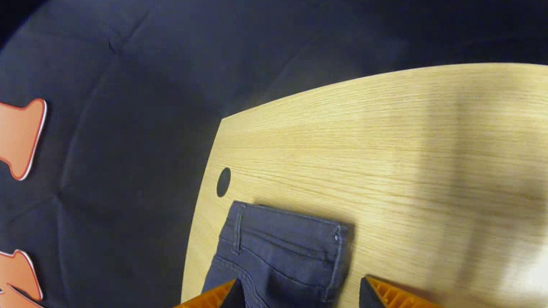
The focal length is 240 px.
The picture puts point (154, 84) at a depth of 41.4 centimeters.
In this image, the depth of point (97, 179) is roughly 33.8 centimeters.
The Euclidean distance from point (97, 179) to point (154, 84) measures 23.5 centimeters.
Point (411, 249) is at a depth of 11.1 centimeters.
